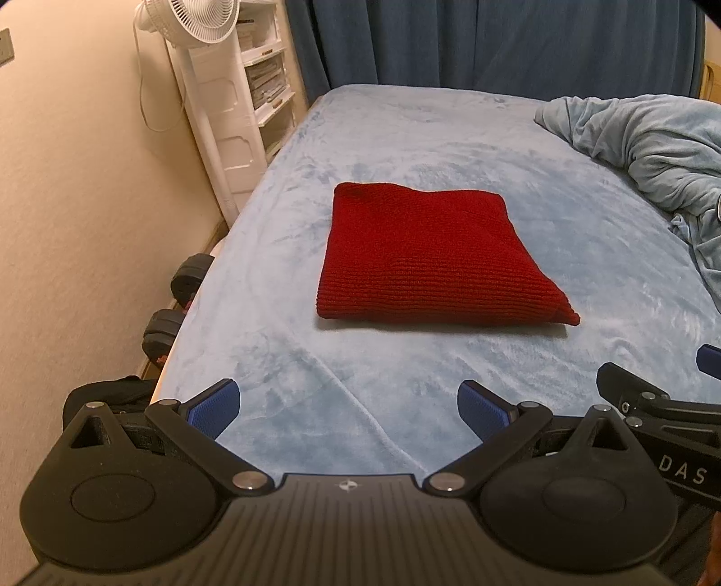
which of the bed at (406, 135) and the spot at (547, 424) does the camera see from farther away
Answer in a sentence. The more distant is the bed at (406, 135).
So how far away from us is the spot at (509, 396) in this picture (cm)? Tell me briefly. Close to 34.0 cm.
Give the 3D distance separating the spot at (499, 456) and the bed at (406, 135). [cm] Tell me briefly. About 93.1 cm apart.
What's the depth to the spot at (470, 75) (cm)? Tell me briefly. 115.3 cm.
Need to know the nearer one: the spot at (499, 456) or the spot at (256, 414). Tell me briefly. Going with the spot at (499, 456).
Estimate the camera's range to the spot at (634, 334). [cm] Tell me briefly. About 36.7 cm.
